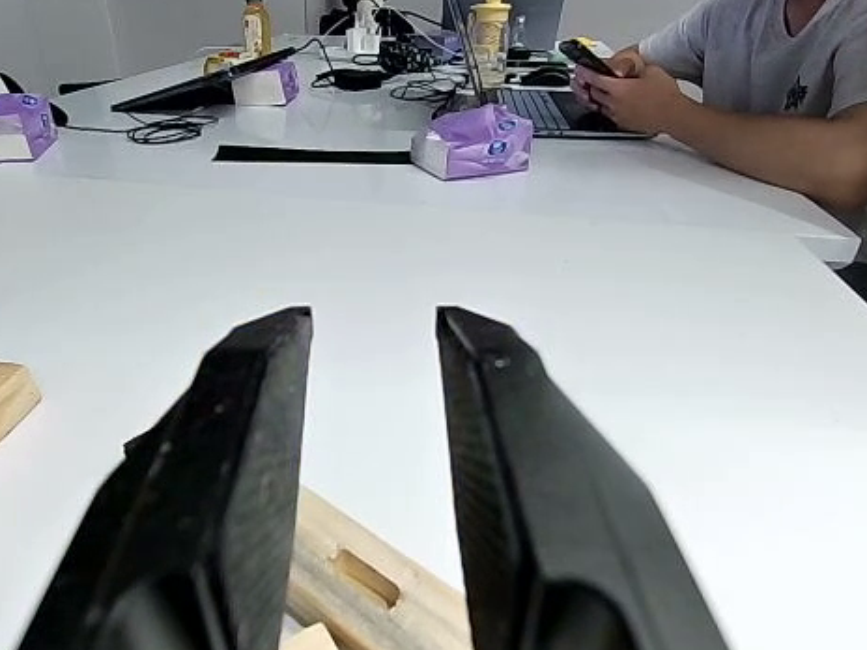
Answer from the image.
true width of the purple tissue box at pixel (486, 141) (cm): 7.4
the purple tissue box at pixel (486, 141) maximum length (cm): 13.6
